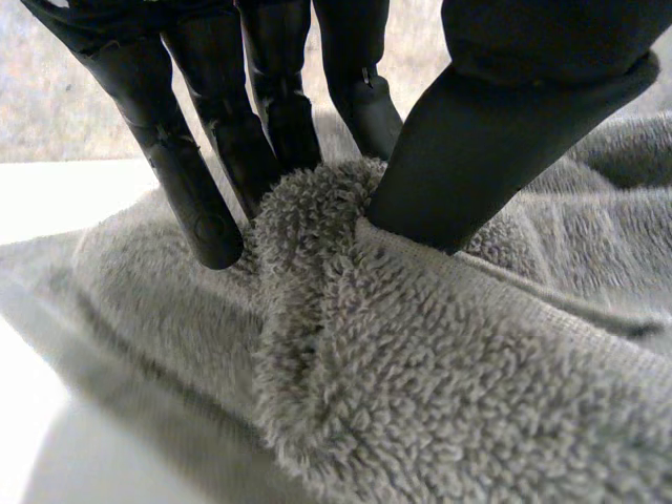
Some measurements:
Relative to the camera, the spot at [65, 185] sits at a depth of 0.48 metres.
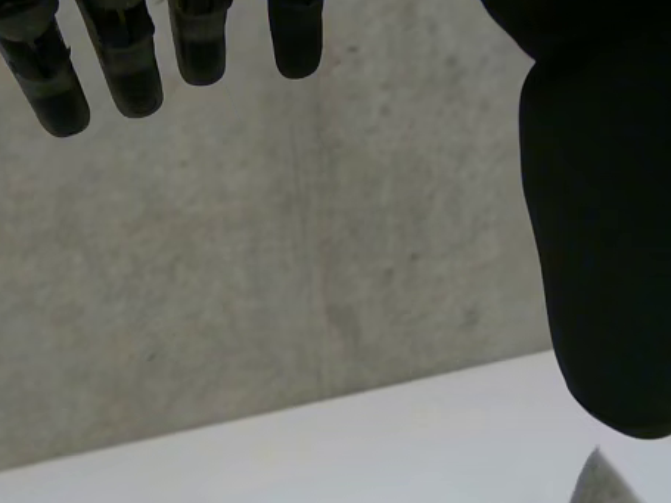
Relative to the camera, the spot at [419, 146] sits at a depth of 0.74 metres.
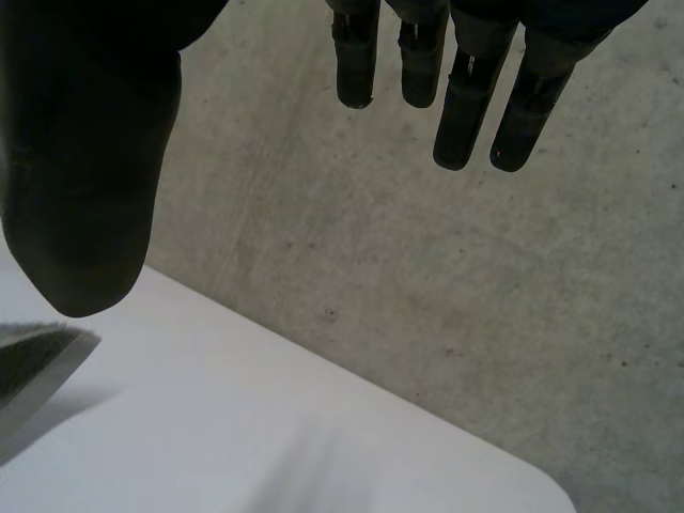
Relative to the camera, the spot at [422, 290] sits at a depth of 0.68 metres.
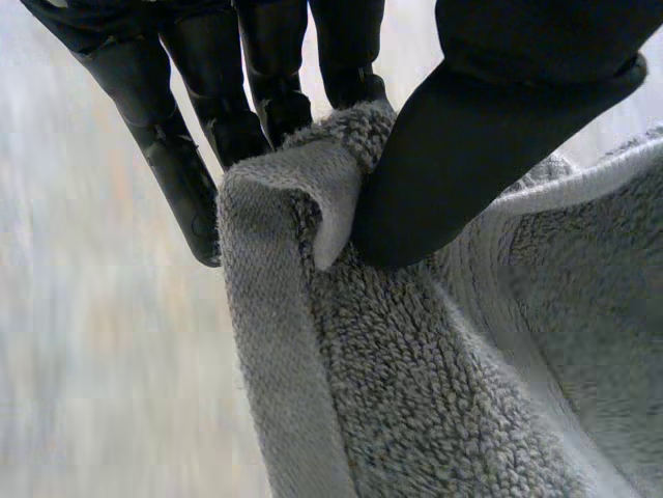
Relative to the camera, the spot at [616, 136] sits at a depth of 0.74 metres.
